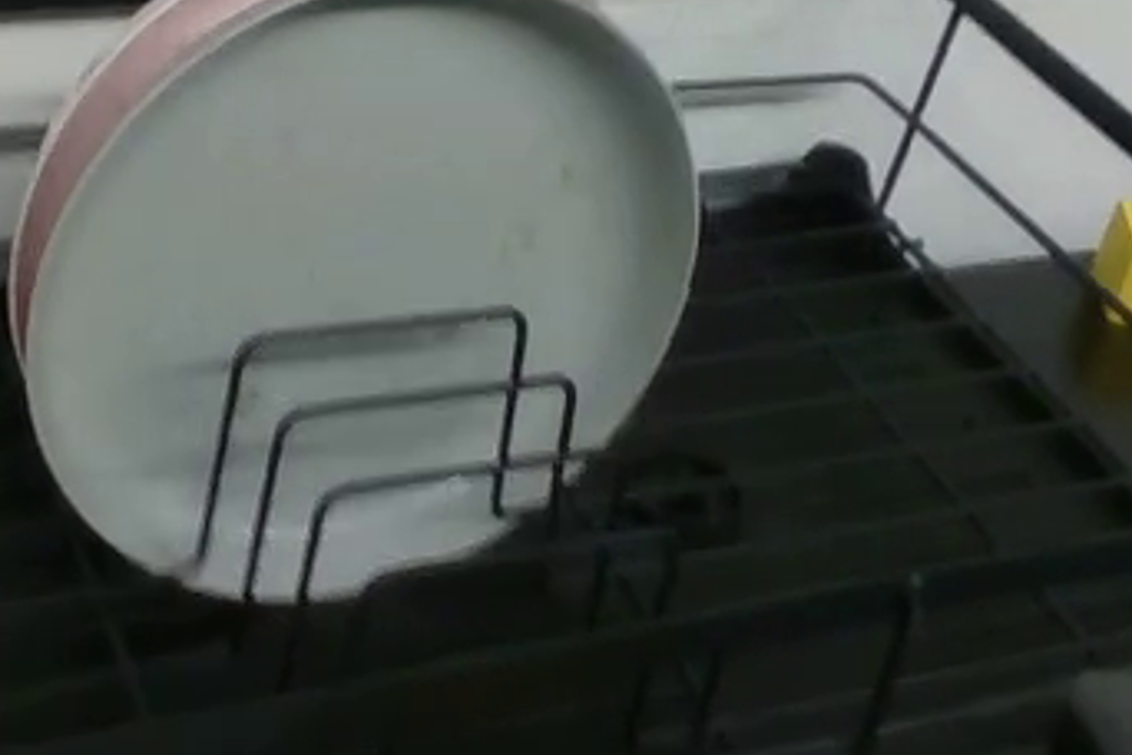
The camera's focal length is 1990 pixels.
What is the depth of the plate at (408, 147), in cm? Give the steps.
Real size ≈ 21.2 cm
Edges: (28, 382), (694, 173)
Size in pixels = √((694 − 28)² + (382 − 173)²) = 698 px
Distance = focal length × real size / size in pixels = 1990 × 21.2 / 698 = 60.4 cm
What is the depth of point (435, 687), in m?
0.42
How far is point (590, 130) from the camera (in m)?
0.61
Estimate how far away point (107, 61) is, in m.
0.55
